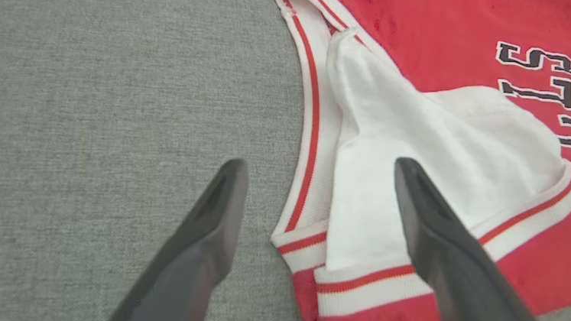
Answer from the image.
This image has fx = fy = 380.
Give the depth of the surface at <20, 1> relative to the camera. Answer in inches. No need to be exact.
7
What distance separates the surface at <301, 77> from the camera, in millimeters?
200
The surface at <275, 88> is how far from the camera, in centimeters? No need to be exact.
19
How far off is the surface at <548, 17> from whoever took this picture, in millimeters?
277
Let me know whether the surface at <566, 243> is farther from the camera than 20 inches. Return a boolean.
False
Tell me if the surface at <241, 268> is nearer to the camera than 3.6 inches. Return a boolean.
False
